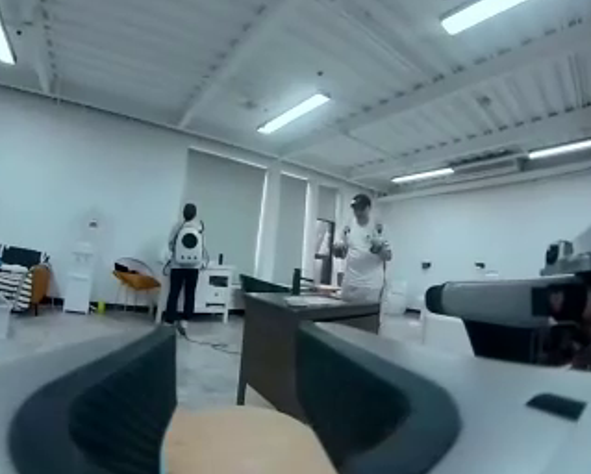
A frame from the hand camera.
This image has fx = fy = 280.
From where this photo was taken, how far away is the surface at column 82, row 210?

approx. 2.82m

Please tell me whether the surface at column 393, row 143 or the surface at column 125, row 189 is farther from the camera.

the surface at column 393, row 143

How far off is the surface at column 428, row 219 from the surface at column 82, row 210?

approx. 6.07m

